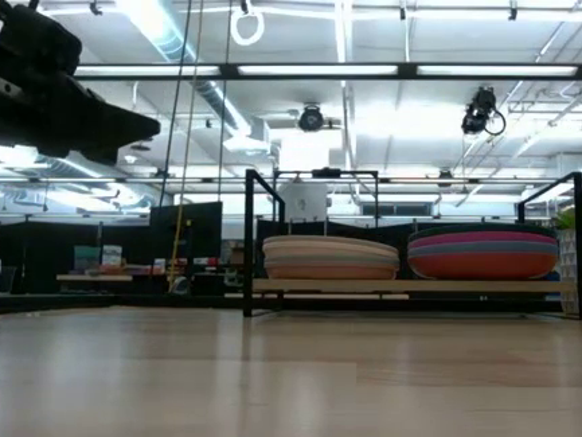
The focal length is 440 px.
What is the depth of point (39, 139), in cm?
38.0
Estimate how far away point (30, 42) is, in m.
0.360
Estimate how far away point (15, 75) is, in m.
0.355
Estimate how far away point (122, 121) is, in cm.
37.7
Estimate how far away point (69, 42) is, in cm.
39.5
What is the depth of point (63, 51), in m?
0.394
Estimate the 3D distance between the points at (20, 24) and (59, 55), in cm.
3.6
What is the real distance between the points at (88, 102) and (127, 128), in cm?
3.5
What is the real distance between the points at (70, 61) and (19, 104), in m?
0.092
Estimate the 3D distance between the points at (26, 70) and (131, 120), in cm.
8.4
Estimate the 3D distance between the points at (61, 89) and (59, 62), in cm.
6.4
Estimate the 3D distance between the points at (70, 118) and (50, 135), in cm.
2.8
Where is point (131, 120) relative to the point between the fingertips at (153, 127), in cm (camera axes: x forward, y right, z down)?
-1.1, -1.5, -0.3
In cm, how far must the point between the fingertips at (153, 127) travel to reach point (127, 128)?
2.2
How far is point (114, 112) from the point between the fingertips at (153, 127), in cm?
3.2
